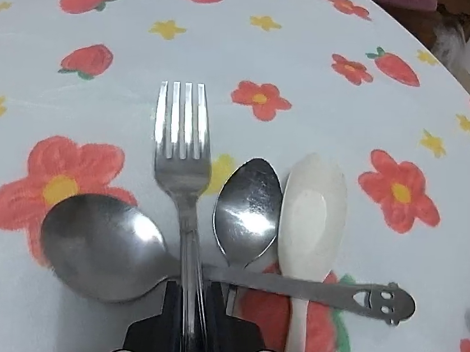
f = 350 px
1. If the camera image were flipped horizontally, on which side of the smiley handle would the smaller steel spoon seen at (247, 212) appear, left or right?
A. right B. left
B
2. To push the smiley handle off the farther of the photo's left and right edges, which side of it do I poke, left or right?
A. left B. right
A
